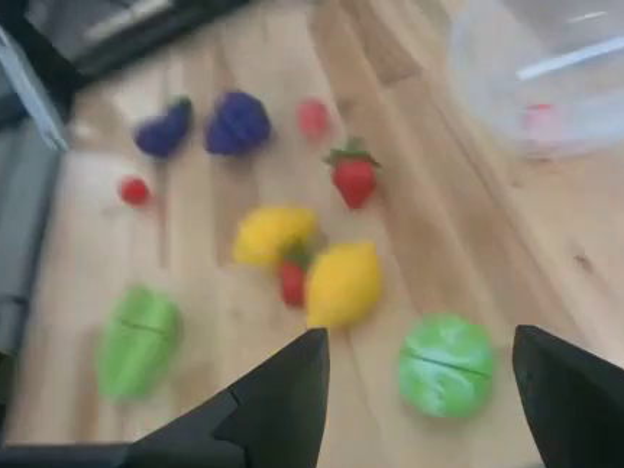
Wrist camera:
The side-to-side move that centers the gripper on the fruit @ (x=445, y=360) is 0.02 m right.
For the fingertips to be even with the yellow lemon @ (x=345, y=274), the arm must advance 0.16 m.
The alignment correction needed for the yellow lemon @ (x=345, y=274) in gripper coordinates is 0.03 m left and 0.05 m down.
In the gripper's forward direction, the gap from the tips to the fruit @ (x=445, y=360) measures 0.10 m.
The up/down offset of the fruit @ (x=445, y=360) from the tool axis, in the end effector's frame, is 0.07 m down.
